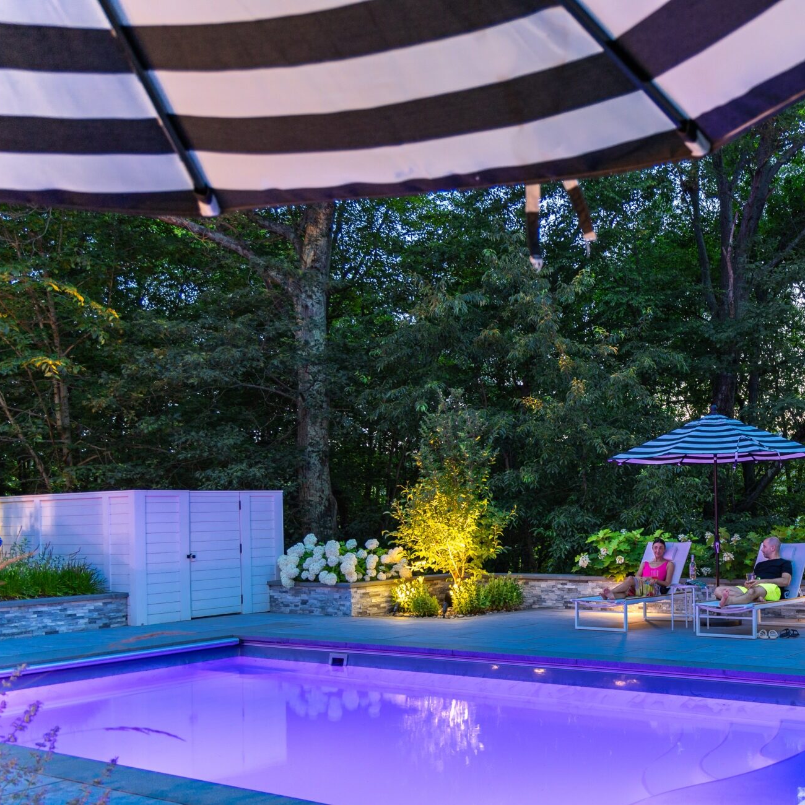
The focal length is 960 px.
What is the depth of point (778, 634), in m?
8.84
